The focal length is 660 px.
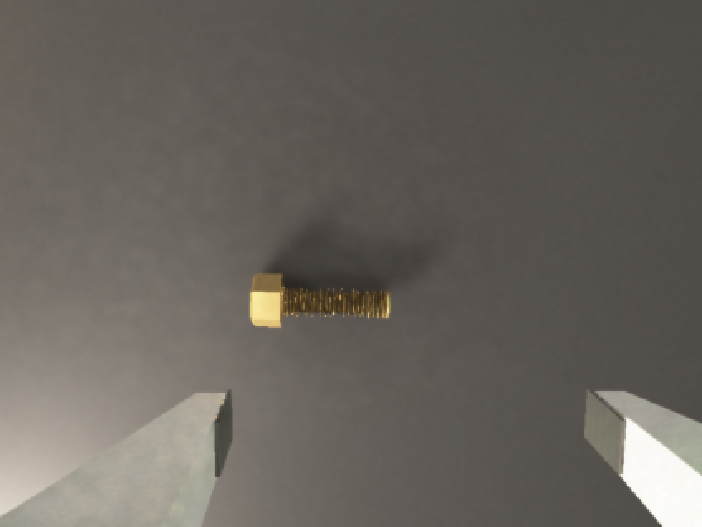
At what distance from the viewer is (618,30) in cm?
17.3

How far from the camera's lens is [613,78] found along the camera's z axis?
0.175 metres

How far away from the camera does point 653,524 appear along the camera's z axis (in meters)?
0.196

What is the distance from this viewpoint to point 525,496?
0.636 ft

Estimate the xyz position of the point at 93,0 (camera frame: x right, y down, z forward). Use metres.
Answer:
(-0.067, -0.068, 0.170)

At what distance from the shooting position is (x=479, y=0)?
171mm

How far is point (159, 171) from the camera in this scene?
17.7 cm

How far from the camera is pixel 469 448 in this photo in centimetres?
19.1

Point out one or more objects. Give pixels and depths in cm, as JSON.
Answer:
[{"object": "bolt", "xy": [290, 300], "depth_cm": 17.4}]

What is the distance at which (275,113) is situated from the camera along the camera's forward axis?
0.175m

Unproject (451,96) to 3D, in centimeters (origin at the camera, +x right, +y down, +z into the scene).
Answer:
(2.6, -4.4, 17.5)
